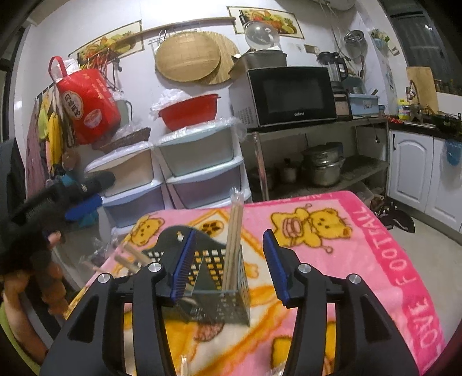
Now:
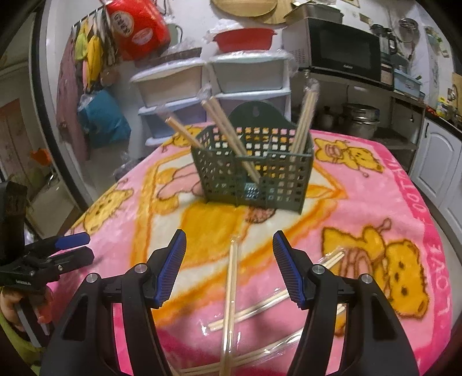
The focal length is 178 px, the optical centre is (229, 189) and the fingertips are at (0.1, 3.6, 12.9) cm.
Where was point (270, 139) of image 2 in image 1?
[203, 260]
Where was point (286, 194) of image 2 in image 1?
[229, 314]
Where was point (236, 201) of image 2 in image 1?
[185, 320]
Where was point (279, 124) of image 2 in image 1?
[208, 246]
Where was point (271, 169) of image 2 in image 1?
[205, 301]
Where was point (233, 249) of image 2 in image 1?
[183, 368]
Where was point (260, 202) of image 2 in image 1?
[206, 320]
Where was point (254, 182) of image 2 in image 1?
[196, 306]
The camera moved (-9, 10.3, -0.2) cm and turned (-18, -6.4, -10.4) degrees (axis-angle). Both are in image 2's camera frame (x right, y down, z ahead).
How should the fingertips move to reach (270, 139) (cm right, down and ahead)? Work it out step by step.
Same point in image 1: (203, 260)
Lens distortion: too large to triangulate
Depth ≈ 26.9 cm
Right of the camera ≈ 6.6 cm
Down from the camera ≈ -8.0 cm
Offset = (right, down, depth) − fingertips = (6.6, -8.0, 26.9) − (0.1, 3.6, 12.9) = (6.5, -11.6, 14.0) cm
Is that point where the fingertips would close? no
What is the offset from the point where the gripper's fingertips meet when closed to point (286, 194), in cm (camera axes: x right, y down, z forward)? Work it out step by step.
Same point in image 1: (229, 314)
Lens distortion: too large to triangulate
Depth ≈ 26.5 cm
Right of the camera ≈ 8.9 cm
Down from the camera ≈ 0.7 cm
Offset = (right, down, depth) − fingertips = (8.9, 0.7, 26.5) − (0.1, 3.6, 12.9) = (8.8, -2.9, 13.6) cm
Is that point where the fingertips would close? no
